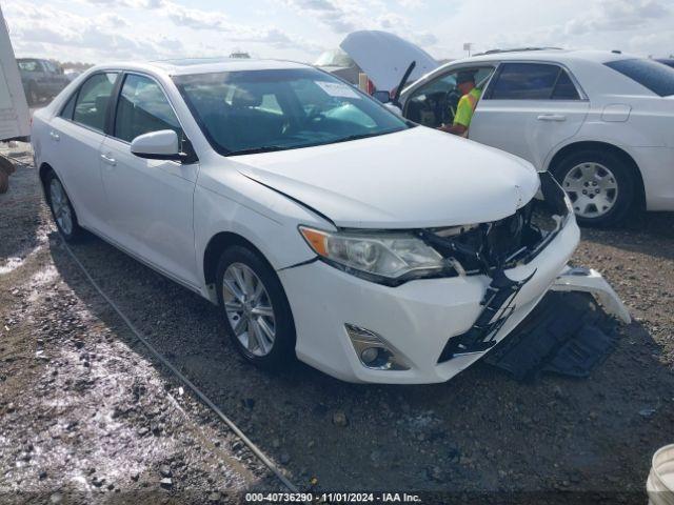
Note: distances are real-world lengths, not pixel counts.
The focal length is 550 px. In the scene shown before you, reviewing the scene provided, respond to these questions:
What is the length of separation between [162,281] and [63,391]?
1432mm

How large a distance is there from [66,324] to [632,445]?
3472 millimetres

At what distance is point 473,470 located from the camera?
2.41m

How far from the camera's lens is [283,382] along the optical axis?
119 inches

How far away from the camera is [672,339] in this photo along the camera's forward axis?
3.30 meters

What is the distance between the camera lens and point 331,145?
331cm

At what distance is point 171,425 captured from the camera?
9.07 ft

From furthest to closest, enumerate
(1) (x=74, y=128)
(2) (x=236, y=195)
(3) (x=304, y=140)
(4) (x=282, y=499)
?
(1) (x=74, y=128), (3) (x=304, y=140), (2) (x=236, y=195), (4) (x=282, y=499)

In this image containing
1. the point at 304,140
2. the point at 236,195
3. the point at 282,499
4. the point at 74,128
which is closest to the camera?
the point at 282,499

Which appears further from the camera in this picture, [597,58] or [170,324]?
[597,58]

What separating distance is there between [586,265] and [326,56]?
42.4 feet

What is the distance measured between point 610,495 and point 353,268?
141cm

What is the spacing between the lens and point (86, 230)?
5203 mm

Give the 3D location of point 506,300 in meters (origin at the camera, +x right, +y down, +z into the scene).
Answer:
(0.77, 0.22, 2.49)

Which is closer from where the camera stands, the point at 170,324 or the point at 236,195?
the point at 236,195

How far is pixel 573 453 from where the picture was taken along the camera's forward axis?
2475 mm

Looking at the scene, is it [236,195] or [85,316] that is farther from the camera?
[85,316]

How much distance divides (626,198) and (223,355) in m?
3.83

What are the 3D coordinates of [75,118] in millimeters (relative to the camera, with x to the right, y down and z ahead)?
(-2217, -1137, 4652)

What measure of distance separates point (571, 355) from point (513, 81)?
11.6ft

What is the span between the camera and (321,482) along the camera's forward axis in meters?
2.38

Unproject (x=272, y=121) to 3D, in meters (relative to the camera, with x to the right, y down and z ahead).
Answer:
(-0.41, -0.84, 3.50)

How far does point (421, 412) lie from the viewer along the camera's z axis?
9.09ft
